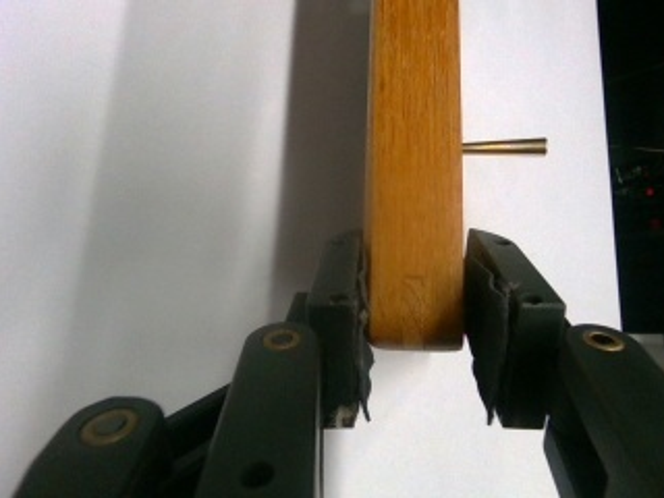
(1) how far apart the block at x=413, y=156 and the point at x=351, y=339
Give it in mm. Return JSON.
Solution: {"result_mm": 37}
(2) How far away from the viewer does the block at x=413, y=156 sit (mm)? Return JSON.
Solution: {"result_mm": 85}
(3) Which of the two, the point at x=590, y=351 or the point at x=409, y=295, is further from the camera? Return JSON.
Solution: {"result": "point at x=409, y=295"}
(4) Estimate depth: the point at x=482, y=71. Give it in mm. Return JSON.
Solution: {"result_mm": 277}
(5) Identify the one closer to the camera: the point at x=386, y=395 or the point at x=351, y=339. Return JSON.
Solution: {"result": "point at x=351, y=339"}
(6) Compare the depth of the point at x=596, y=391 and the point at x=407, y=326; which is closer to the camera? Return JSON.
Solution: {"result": "point at x=596, y=391"}
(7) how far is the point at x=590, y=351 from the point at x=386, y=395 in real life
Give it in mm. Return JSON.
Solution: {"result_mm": 136}
